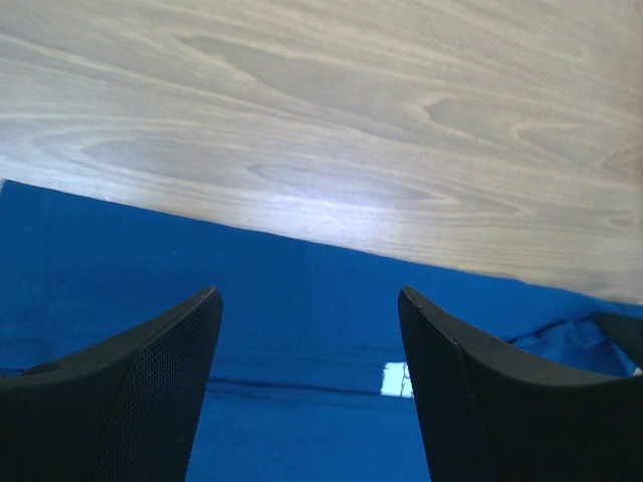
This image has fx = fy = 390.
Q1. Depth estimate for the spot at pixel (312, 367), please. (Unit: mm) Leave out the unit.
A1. 291

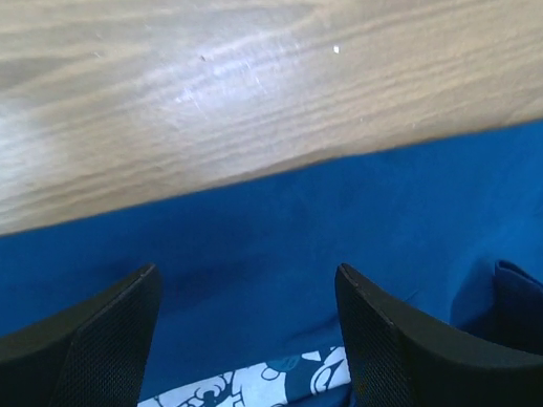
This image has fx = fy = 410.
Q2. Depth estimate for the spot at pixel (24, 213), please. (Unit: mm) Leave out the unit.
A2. 150

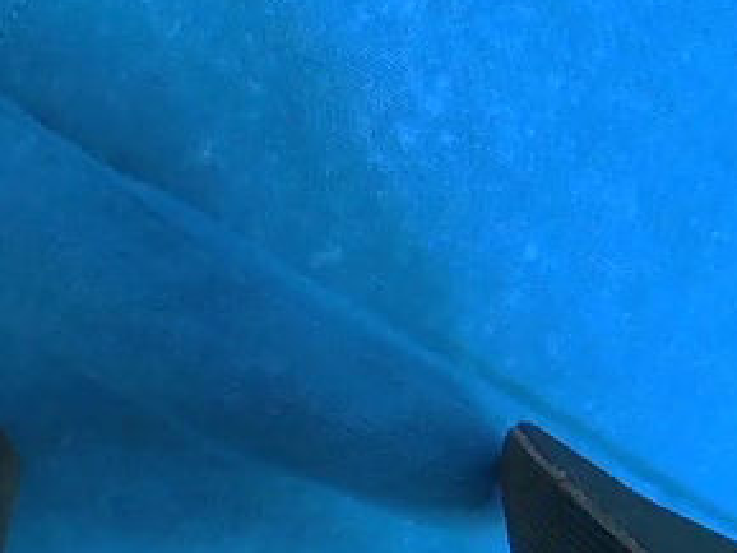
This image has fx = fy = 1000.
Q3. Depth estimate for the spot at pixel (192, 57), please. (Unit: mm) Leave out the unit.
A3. 142

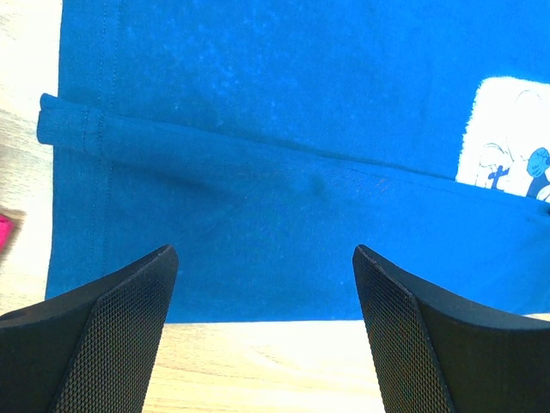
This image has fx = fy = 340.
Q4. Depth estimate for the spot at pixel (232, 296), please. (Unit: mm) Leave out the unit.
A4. 222

